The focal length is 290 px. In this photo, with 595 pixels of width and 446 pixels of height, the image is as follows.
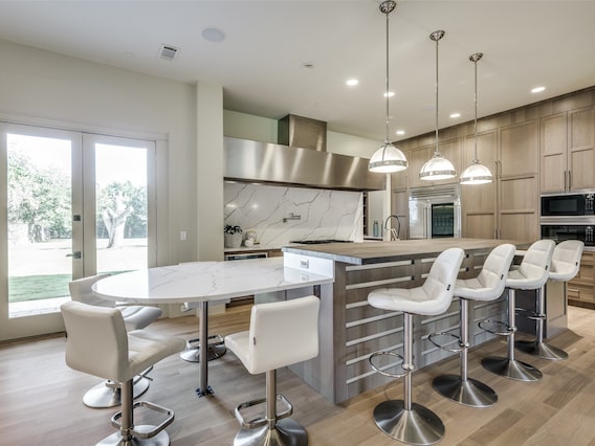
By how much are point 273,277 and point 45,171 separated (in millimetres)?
3001

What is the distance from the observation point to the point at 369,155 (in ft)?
21.6

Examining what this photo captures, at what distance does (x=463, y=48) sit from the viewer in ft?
10.1

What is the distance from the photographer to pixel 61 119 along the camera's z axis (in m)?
3.18

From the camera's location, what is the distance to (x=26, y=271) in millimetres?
3061

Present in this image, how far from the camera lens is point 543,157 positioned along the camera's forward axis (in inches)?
178

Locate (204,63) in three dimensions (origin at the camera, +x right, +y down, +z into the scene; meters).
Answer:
(-1.06, -1.82, 3.34)

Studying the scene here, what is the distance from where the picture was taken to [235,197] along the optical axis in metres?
4.72

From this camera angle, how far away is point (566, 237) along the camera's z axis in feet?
14.1

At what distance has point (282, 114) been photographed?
4.95 m

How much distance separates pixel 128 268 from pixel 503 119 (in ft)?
20.0

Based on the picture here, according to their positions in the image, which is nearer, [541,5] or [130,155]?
[541,5]

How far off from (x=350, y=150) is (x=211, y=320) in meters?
4.38

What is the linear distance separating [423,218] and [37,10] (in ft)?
20.5

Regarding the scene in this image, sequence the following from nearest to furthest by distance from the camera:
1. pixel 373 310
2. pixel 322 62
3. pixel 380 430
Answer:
pixel 380 430 < pixel 373 310 < pixel 322 62

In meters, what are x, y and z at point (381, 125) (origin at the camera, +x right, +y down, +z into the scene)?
(1.58, -1.84, 5.59)

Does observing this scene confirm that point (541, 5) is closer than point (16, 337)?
Yes

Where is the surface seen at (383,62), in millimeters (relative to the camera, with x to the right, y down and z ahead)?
(963, -1798, 3320)

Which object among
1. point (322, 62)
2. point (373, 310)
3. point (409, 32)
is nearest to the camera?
point (373, 310)

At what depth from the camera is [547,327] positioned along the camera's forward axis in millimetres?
3171

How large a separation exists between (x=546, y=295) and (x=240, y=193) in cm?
408

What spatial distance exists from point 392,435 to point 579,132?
190 inches

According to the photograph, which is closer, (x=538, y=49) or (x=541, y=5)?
(x=541, y=5)
